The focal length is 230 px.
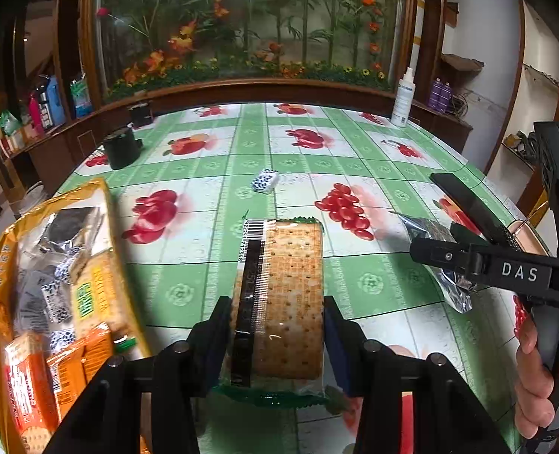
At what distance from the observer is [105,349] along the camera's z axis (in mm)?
95

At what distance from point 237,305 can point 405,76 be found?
2.136ft

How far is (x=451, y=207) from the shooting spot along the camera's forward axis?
27.3 cm

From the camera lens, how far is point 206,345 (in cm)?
7.4

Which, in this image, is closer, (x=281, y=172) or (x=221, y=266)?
(x=221, y=266)

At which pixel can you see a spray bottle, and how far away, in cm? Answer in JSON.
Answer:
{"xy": [404, 101], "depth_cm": 48.2}

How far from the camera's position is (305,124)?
1.456 feet

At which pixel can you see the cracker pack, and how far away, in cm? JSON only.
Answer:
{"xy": [283, 297], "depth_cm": 10.9}

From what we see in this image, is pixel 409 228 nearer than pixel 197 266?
Yes

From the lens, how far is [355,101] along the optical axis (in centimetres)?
114.0

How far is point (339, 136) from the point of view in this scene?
0.41m

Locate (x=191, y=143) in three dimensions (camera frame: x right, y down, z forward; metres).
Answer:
(-0.152, -0.149, 0.366)

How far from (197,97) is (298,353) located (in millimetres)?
1279

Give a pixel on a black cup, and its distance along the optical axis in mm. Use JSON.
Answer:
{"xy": [122, 148], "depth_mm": 294}

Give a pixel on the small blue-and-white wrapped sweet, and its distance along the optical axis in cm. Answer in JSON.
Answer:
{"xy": [265, 180], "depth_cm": 25.7}

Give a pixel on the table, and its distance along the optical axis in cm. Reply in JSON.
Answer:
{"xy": [210, 169], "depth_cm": 29.6}

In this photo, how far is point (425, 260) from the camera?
0.14 meters

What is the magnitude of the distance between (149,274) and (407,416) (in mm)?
231

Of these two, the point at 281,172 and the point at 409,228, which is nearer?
the point at 409,228

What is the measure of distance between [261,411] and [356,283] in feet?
0.40

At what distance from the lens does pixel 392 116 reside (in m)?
0.53

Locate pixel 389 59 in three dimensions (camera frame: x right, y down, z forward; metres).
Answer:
(0.677, -1.043, 1.024)
